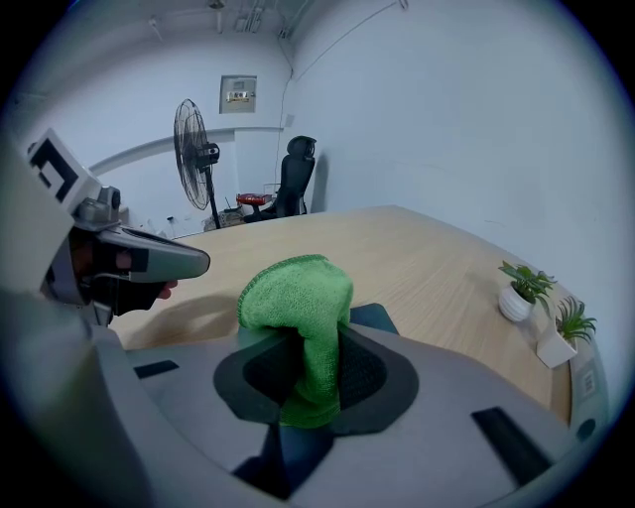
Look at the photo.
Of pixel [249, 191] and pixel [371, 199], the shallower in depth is pixel [371, 199].
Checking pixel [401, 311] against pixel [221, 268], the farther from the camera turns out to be pixel [221, 268].
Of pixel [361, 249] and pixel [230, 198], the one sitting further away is pixel [230, 198].
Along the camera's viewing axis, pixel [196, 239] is 31.9 centimeters out.
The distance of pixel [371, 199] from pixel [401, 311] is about 91.9 centimeters.
